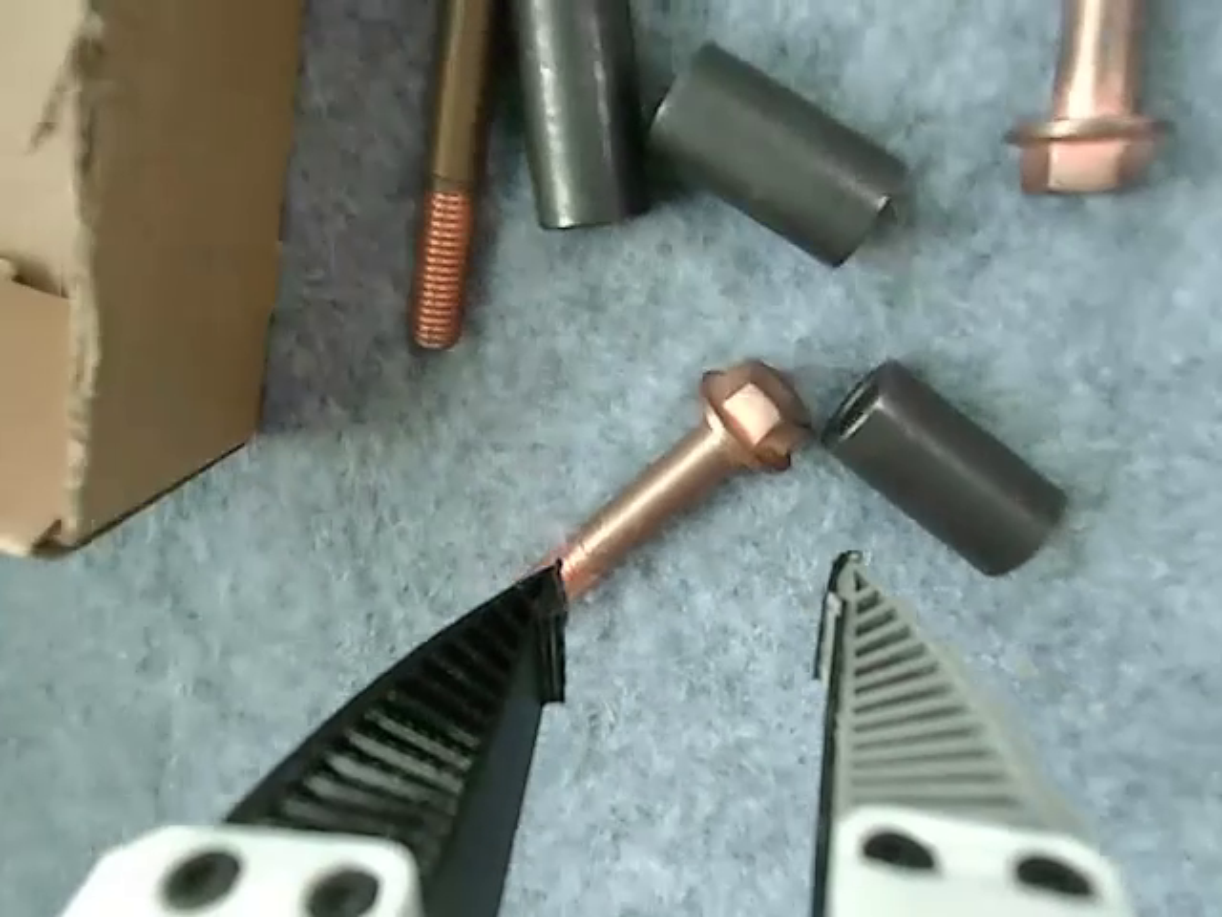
1. Which horizontal direction in the frame leads the copper bolt at pixel column 669, row 486 to the dark sleeve at pixel column 946, row 470?
A) right
B) left
A) right
2. Is the dark sleeve at pixel column 946, row 470 thinner than 0.04 m across?
A) No
B) Yes
B) Yes
